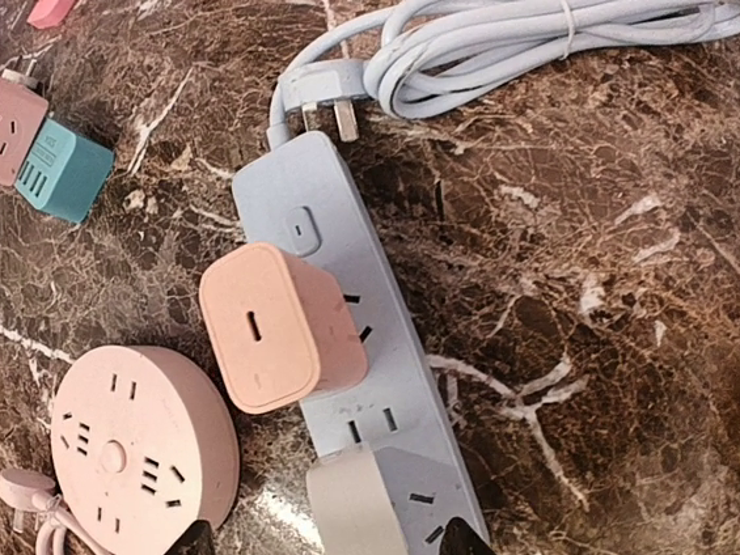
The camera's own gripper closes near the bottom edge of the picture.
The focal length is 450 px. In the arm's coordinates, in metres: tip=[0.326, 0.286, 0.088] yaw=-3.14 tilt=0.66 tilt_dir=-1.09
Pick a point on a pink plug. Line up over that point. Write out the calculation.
Pink plug: at (45, 18)
Going straight down, the gripper lands at: (377, 492)
Gap right in the picture ≈ -0.288 m
Gap up in the picture ≈ 0.340 m
Picture right, in the arm's axes = (cos(yaw), sin(yaw)) = (cos(-3.14), sin(-3.14)) = (-1.000, -0.002)
Picture up, in the arm's axes = (-sin(yaw), cos(yaw)) = (0.002, -1.000)
Move = gap right × picture right + gap up × picture up = -0.288 × (-1.000, -0.002) + 0.340 × (0.002, -1.000) = (0.289, -0.339) m
Goal = tip + move = (0.326, 0.286) + (0.289, -0.339) = (0.615, -0.053) m
Distance to move = √(0.289² + (-0.339)²) = 0.445 m
Lined up before the move (within 0.02 m)? 0.445 ≥ 0.02, so no
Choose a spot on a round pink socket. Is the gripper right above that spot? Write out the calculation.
Round pink socket: at (144, 435)
Going straight down, the gripper lands at: (377, 492)
Gap right in the picture ≈ -0.098 m
Gap up in the picture ≈ 0.012 m
Picture right, in the arm's axes = (cos(yaw), sin(yaw)) = (cos(-3.14), sin(-3.14)) = (-1.000, -0.002)
Picture up, in the arm's axes = (-sin(yaw), cos(yaw)) = (0.002, -1.000)
Move = gap right × picture right + gap up × picture up = -0.098 × (-1.000, -0.002) + 0.012 × (0.002, -1.000) = (0.098, -0.012) m
Goal = tip + move = (0.326, 0.286) + (0.098, -0.012) = (0.424, 0.274) m
Distance to move = √(0.098² + (-0.012)²) = 0.099 m
Lined up (within 0.02 m)? 0.099 ≥ 0.02, so no
